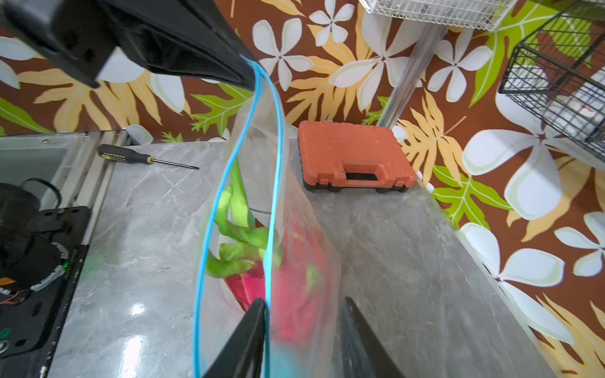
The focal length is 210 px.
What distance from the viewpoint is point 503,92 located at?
0.983 ft

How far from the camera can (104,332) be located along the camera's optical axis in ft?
0.933

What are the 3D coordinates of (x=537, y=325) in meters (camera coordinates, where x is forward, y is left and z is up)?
(0.397, -0.444, -0.240)

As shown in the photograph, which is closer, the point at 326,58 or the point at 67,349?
the point at 67,349

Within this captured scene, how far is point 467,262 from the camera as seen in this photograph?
17.61 inches

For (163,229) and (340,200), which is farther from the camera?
(340,200)

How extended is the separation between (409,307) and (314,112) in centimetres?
49.5

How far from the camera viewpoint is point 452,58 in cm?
49.7

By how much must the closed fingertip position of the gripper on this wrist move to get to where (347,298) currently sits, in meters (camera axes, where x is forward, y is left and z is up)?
(0.003, -0.021, 0.003)

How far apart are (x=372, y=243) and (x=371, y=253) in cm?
1.9

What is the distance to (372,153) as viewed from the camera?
20.49 inches

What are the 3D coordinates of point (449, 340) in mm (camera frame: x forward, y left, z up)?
(350, -246, -234)

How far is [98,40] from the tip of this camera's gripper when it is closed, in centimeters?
16.4

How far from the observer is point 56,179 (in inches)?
15.80

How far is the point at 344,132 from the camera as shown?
0.555m

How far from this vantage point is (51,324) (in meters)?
0.279

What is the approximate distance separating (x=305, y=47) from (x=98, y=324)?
58.2 cm

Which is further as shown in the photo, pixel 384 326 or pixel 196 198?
pixel 196 198

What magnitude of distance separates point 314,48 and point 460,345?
1.983 feet

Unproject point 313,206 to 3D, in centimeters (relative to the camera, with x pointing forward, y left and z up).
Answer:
(46.8, -2.6, -3.7)

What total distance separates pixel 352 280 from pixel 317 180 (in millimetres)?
198

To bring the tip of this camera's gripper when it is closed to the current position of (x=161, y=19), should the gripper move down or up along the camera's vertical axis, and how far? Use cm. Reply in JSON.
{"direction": "up", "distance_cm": 12.5}

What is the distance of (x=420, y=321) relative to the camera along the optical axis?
0.361 meters

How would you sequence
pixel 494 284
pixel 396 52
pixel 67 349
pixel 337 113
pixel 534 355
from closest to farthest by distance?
pixel 67 349, pixel 534 355, pixel 494 284, pixel 396 52, pixel 337 113

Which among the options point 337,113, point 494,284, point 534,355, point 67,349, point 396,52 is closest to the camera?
point 67,349

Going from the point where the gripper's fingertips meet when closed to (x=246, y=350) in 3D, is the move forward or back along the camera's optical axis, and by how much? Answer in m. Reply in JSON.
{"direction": "back", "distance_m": 0.030}

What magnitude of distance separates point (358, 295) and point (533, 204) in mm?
357
